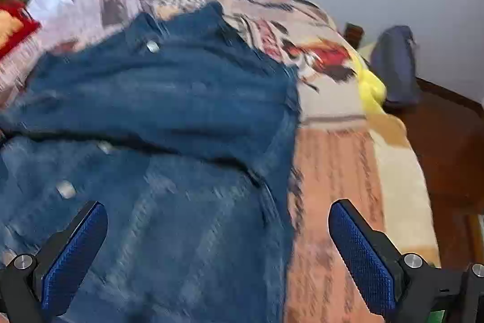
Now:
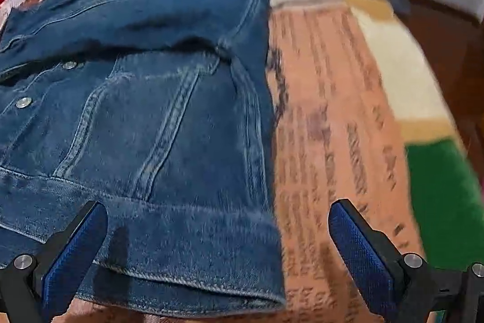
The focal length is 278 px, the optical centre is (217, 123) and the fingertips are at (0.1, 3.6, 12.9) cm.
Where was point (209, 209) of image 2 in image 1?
out of view
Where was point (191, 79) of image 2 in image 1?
[227, 202]
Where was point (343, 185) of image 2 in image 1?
[336, 306]
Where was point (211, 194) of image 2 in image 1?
[241, 318]
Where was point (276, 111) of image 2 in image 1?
[293, 238]
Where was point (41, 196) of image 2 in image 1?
[97, 300]
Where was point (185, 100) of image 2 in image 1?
[221, 225]
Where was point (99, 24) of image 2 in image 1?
[141, 116]
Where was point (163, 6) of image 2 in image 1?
[205, 113]
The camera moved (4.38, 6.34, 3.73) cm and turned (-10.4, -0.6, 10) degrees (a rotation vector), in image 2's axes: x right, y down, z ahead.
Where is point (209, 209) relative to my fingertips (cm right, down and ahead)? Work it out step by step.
Same point in image 1: out of view, so can't triangulate
Estimated depth ≈ 14.2 cm
Right of the camera ≈ -0.4 cm
Down from the camera ≈ 4.6 cm
From the fingertips = (right, down, depth) - fingertips = (-0.4, 4.6, 14.2) - (0.1, 3.6, 12.9) = (-0.5, 1.0, 1.3) cm
Between the fingers? maybe
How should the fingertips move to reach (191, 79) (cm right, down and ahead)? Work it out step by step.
Same point in image 1: (227, 202)
Lens distortion: small
With the camera's turn undone = (227, 202) rotated by (10.4, 0.6, -10) degrees = (238, 147)
Parallax in y = 147 - 79 = 68 px
Pixels from centre = 147 - 123 = 24 px
Depth = (focal length * move down - pixels from centre * move ahead) / parallax = (278 * 6.34 - 24 * 3.73) / 68 = (1762.52 - 89.52) / 68 = 1673 / 68 = 24.6 cm
Right of the camera = (x - centre x) * depth / focal length = (191 - 217) * 24.6 / 278 = -2.3 cm
Down from the camera = (y - centre y) * depth / focal length = (79 - 123) * 24.6 / 278 = -3.9 cm
From the fingertips = (right, down, depth) - fingertips = (-2.3, -3.9, 24.6) - (0.1, 3.6, 12.9) = (-2.4, -7.5, 11.7) cm
Between the fingers? no
